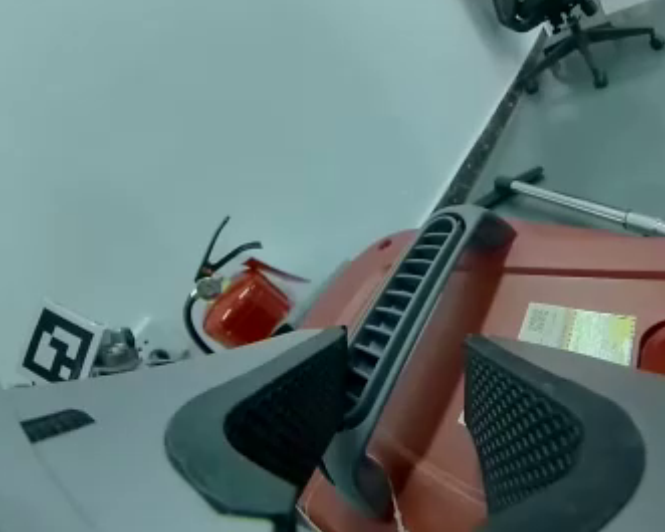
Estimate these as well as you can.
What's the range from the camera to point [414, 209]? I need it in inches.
31.4 inches
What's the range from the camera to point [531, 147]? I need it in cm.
82.7 centimetres
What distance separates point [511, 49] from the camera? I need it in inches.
42.1 inches
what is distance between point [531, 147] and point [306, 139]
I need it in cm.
76.9 centimetres
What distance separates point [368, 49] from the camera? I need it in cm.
67.1 centimetres
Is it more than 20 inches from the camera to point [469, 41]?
yes
